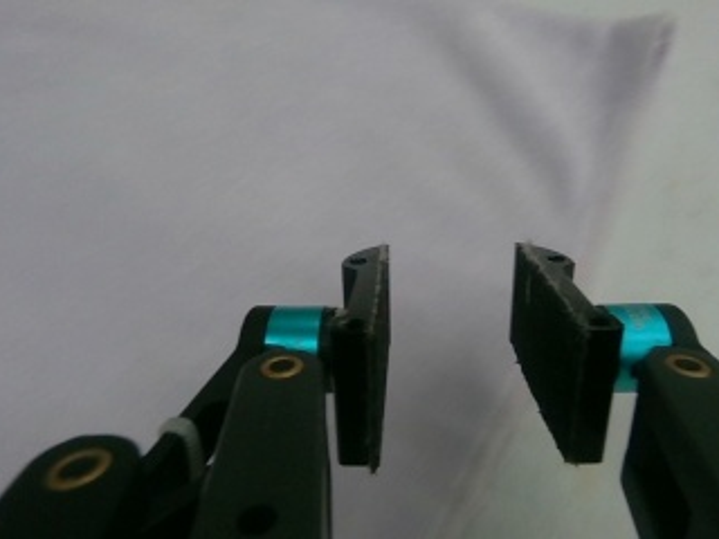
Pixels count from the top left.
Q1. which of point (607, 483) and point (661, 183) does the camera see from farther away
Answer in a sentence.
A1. Of the two, point (607, 483) and point (661, 183), the farther is point (661, 183).

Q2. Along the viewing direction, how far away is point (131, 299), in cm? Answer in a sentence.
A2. Looking through the camera, point (131, 299) is about 15.8 cm away.

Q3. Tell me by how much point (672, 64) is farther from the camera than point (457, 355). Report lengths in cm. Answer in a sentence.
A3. Taking point (457, 355) as the reference, point (672, 64) is farther away by 5.9 cm.

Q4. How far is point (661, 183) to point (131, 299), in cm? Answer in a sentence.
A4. The estimated distance from point (131, 299) to point (661, 183) is 18.0 cm.

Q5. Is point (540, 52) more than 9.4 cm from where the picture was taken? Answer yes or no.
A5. yes

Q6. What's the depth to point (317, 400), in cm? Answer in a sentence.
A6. The photo places point (317, 400) at a depth of 6.3 cm.

